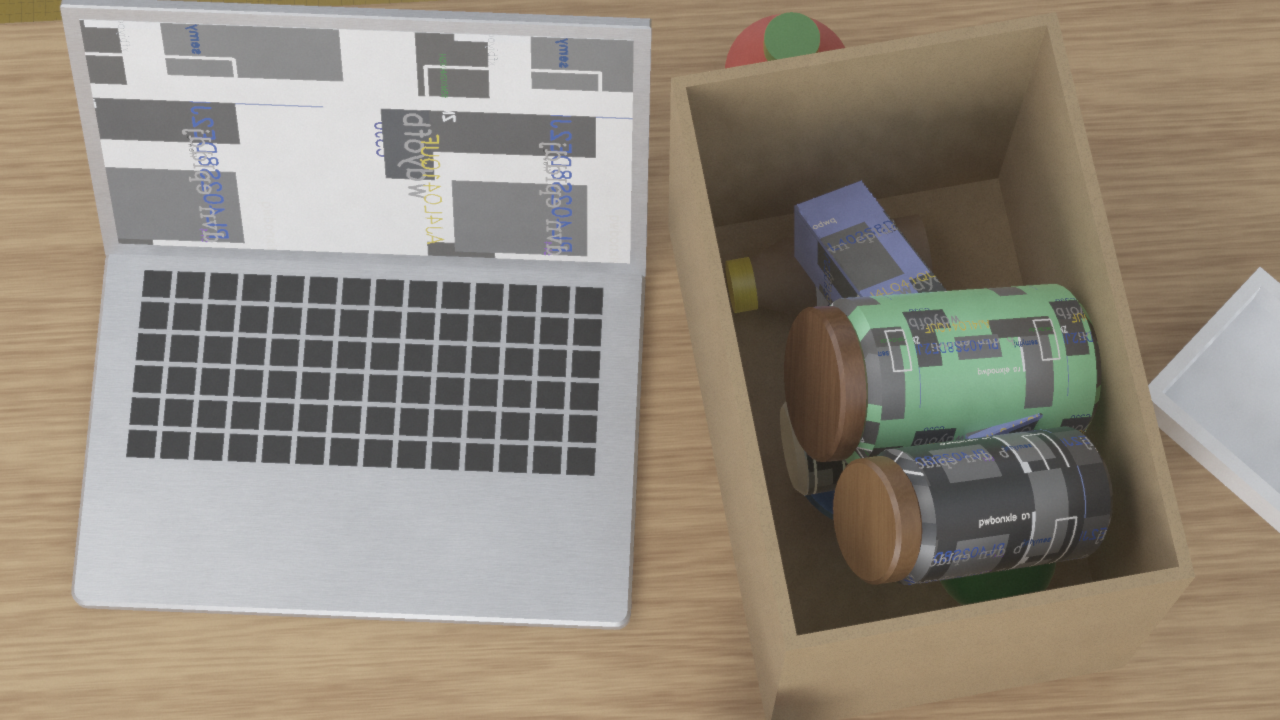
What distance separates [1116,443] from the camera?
1.485 metres

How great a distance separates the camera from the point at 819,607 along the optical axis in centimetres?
160.7

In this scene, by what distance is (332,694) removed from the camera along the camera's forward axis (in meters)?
1.597

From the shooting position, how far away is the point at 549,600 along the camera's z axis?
160.0 centimetres

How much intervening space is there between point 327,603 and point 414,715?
0.078 m

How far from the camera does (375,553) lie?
63.30 inches

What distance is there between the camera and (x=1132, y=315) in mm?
1661

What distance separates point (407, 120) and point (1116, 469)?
0.423m

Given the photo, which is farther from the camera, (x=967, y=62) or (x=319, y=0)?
(x=319, y=0)

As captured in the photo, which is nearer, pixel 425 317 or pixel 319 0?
pixel 425 317

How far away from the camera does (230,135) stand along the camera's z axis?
62.39 inches

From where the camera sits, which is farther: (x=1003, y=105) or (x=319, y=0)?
(x=319, y=0)

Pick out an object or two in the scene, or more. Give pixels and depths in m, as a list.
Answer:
- laptop (364, 311): 1.649 m

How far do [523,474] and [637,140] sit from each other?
199mm

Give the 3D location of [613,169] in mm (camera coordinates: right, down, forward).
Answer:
(-15, -105, 1593)

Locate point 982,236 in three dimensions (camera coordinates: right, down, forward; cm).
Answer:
(19.8, -7.1, 167.2)

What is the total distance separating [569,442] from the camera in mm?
1627

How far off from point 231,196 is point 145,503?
17.8 centimetres
